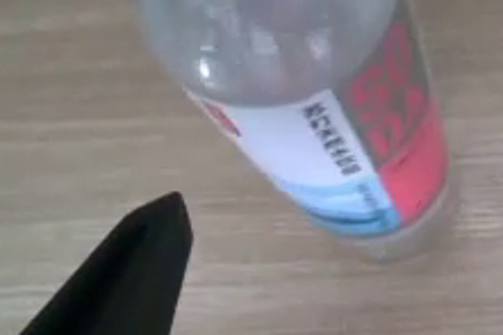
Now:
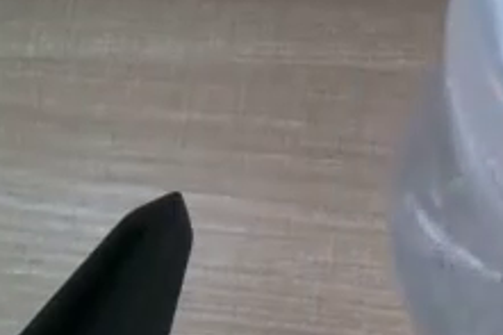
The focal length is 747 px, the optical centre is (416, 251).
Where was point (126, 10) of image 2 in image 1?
out of view
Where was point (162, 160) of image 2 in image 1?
[104, 99]
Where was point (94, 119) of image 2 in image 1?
[50, 77]
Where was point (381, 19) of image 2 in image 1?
out of view
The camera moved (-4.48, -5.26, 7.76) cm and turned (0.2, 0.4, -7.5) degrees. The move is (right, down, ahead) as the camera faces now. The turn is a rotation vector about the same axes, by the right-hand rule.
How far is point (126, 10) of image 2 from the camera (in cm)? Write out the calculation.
In image 1: out of view, so can't triangulate
Depth ≈ 26.3 cm
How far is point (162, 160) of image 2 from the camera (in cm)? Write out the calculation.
In image 1: (104, 99)
Lens distortion: small
Without the rotation = (104, 99) rotated by (-0.2, -0.4, 7.5) degrees = (121, 61)
Parallax in y = 61 - 160 = -99 px
Pixels from centre = 61 - 251 = -190 px
Depth = (focal length · move down - pixels from centre · move ahead) / parallax = (747 · (-5.26) - (-190) · 7.76) / (-99) = (-3929.22 - (-1474.4)) / (-99) = -2454.82 / (-99) = 24.8 cm
